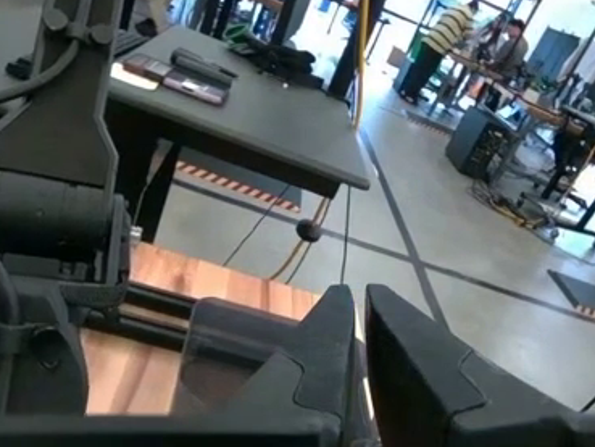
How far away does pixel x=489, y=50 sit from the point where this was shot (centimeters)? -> Depth: 514.4 centimeters.
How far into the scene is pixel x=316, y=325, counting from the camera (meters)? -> Looks like 0.084 meters.
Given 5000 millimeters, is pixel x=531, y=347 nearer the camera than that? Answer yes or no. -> yes
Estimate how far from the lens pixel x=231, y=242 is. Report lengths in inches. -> That's 95.7 inches.
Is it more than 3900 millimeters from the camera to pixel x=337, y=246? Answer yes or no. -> no
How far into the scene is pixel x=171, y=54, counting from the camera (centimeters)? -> It's about 101.4 centimeters away.
